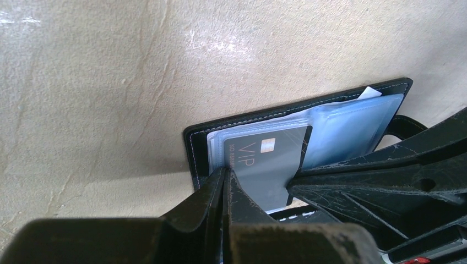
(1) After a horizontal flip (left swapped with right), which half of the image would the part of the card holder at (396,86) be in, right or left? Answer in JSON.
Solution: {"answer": "left"}
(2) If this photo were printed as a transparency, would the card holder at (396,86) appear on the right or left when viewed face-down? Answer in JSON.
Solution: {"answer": "left"}
